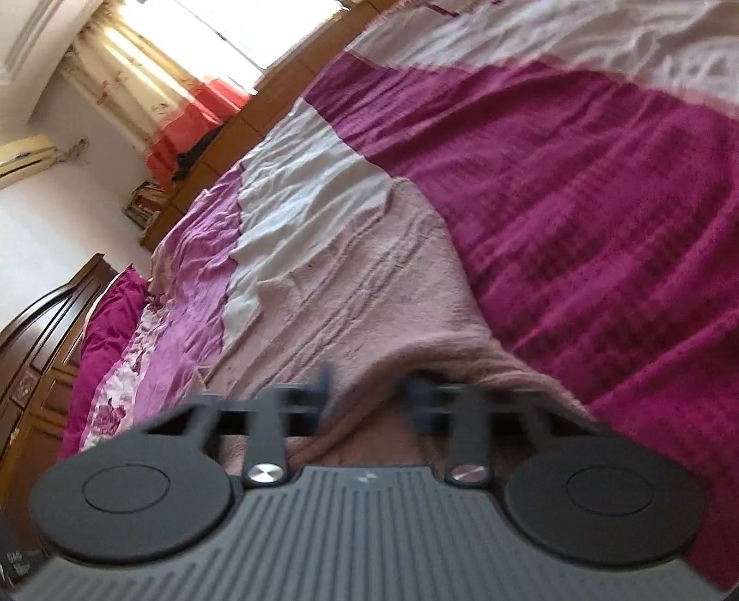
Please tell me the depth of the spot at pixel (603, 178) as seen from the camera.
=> 133 mm
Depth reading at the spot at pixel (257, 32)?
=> 1955 mm
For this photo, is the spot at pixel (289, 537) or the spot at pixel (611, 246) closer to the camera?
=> The spot at pixel (289, 537)
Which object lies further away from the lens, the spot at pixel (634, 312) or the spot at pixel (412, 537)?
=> The spot at pixel (634, 312)
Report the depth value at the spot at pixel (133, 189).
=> 2120 mm
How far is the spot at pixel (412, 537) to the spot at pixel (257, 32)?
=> 2858 mm
